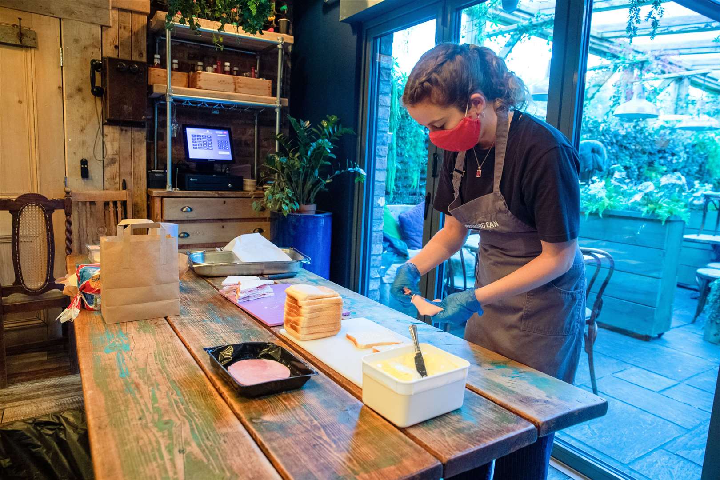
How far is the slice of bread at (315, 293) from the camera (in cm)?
140.8
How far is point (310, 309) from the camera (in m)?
1.38
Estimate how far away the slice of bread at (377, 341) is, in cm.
134.9
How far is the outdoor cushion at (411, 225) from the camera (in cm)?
347.9
